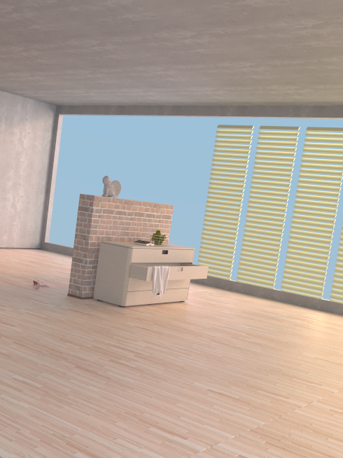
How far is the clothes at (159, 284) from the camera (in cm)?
614.8
